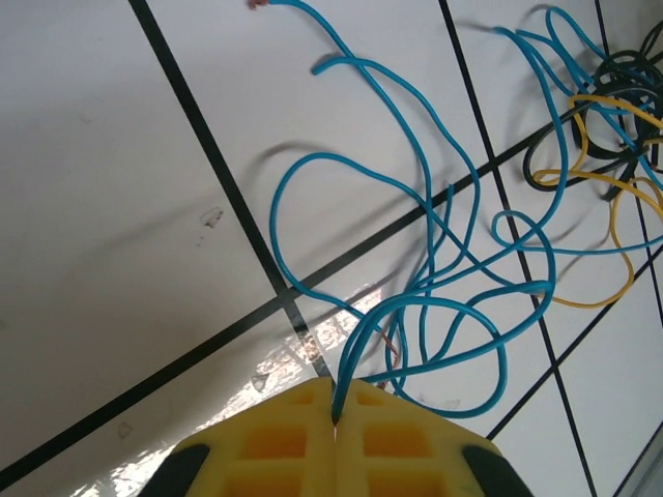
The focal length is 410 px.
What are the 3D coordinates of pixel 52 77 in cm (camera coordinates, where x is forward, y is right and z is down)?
(8.9, -6.1, -3.8)

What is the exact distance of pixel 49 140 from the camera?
0.089 metres

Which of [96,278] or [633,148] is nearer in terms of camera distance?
[96,278]

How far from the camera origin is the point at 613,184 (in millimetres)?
188

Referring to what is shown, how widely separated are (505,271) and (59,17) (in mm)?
164

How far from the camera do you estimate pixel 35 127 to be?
88mm

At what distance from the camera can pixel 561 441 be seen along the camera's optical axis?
0.194 meters

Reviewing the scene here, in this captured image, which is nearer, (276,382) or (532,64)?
(276,382)

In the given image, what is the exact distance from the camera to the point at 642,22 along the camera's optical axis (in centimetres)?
21.2

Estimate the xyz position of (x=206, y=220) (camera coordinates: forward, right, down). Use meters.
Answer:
(0.107, -0.032, -0.008)

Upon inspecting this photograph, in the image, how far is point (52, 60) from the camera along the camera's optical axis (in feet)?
0.291

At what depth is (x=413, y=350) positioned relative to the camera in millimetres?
145

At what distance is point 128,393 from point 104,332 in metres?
0.017

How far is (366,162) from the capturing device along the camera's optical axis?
131 millimetres

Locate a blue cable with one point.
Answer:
(355, 342)

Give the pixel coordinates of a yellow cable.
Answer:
(585, 304)

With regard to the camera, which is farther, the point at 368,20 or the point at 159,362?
the point at 368,20

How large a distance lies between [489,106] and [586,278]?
0.102 meters

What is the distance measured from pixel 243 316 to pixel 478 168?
0.342 ft
